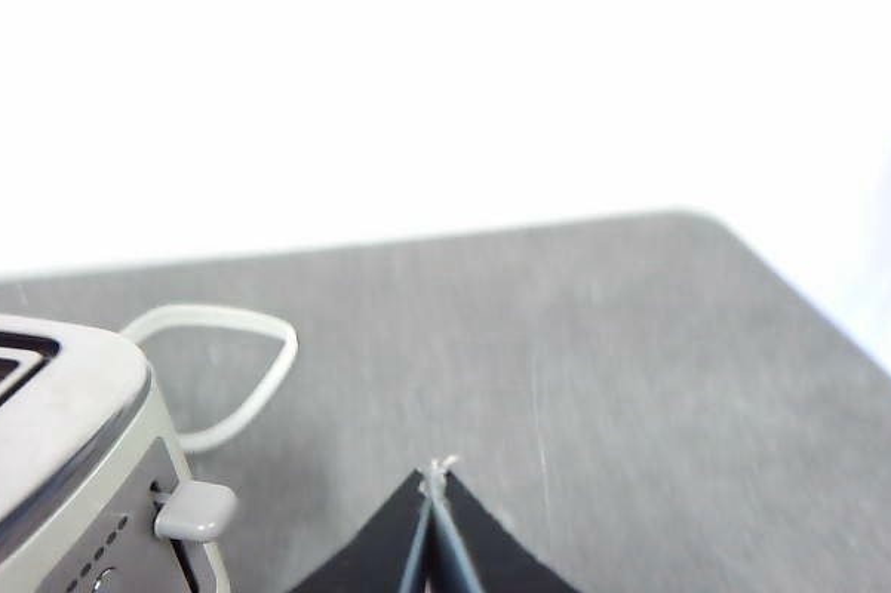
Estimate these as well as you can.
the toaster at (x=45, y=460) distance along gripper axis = 89 mm
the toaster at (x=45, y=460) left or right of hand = left
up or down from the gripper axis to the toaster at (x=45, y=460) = down
